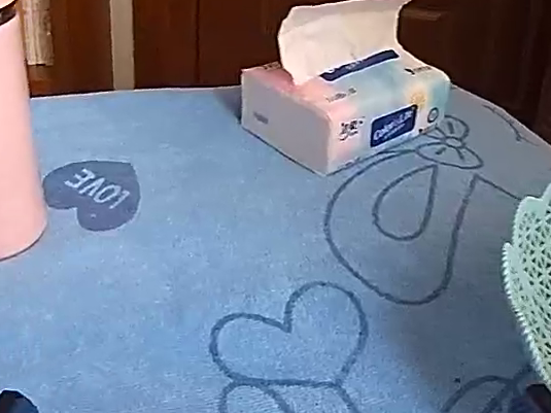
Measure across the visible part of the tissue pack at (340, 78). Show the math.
Physical size ≈ 13.1 cm
Edges: (241, 119), (407, 51)
Size in pixels = sqrt((407 - 241)^2 + (119 - 51)^2) = 179 px
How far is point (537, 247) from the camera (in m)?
0.29
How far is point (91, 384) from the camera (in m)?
0.25
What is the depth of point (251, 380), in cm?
26.0
